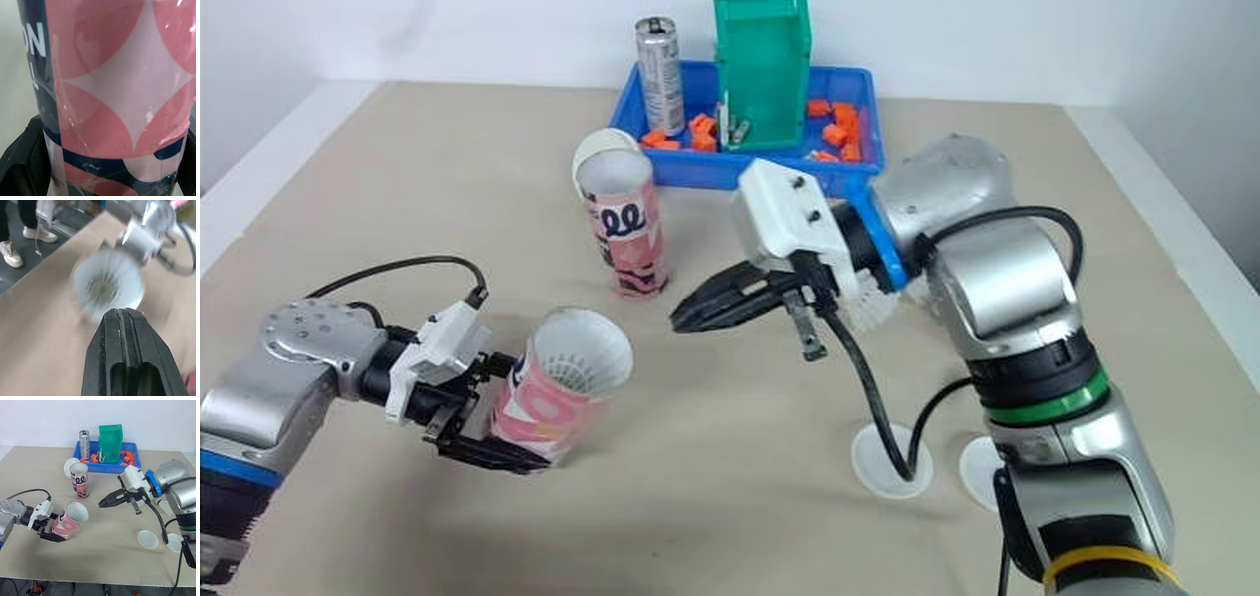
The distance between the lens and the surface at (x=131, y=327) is 71 mm.
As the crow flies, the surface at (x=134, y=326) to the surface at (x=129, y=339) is 8 mm.
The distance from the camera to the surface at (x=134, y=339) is 65 mm.
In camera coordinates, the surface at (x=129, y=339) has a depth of 65 mm.
